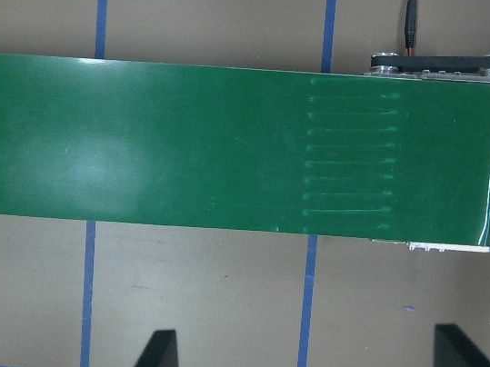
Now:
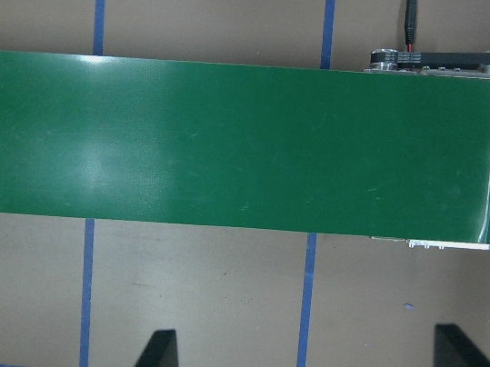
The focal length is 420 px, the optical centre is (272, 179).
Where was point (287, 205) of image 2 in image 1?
[288, 208]
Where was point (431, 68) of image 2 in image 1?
[431, 72]
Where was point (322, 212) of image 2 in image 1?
[322, 214]
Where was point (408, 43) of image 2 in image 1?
[408, 46]
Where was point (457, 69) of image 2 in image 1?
[457, 72]
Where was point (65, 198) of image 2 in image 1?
[67, 201]
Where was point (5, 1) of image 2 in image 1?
[8, 4]
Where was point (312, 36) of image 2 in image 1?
[312, 40]
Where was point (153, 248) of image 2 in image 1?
[154, 250]
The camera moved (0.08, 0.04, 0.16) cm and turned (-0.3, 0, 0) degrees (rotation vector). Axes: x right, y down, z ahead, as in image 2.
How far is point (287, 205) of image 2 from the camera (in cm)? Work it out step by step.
Same point in image 1: (288, 208)
Lens distortion: small
Without the rotation = (288, 208) rotated by (0.3, 0, 0) degrees = (288, 206)
Parallax in x = 288 − 287 = 1 px, too small to triangulate
Depth ≈ 39.2 cm
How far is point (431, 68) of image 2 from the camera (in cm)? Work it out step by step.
Same point in image 1: (431, 72)
Lens distortion: small
Without the rotation = (431, 72) rotated by (0.3, 0, 0) degrees = (431, 70)
Parallax in y = 70 − 68 = 2 px, too small to triangulate
Depth ≈ 40.2 cm
